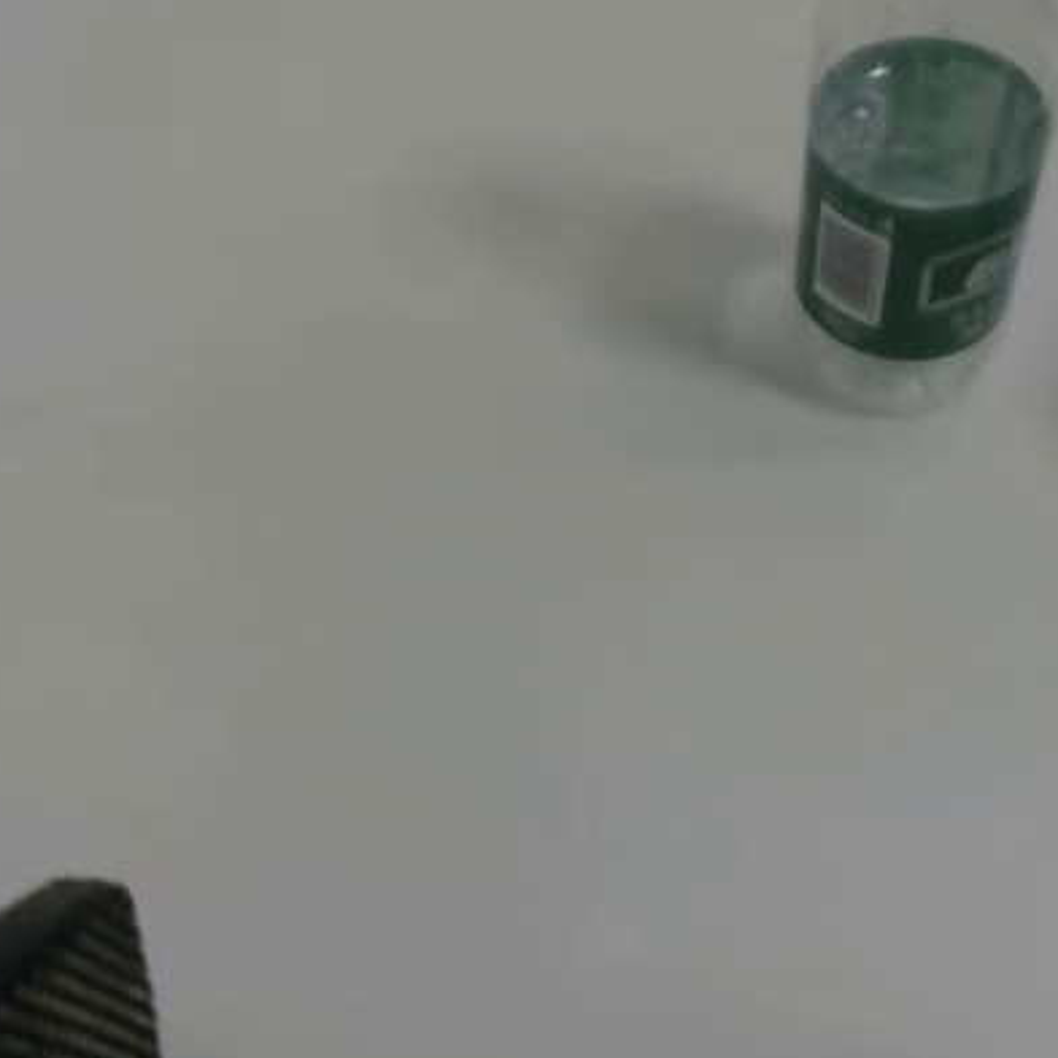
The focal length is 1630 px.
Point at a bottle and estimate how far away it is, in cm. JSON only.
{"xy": [940, 47], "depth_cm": 32.5}
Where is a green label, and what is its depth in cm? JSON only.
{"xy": [927, 128], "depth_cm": 33.1}
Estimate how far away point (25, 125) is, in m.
0.46
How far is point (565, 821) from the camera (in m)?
0.34
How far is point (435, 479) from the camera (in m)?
0.39
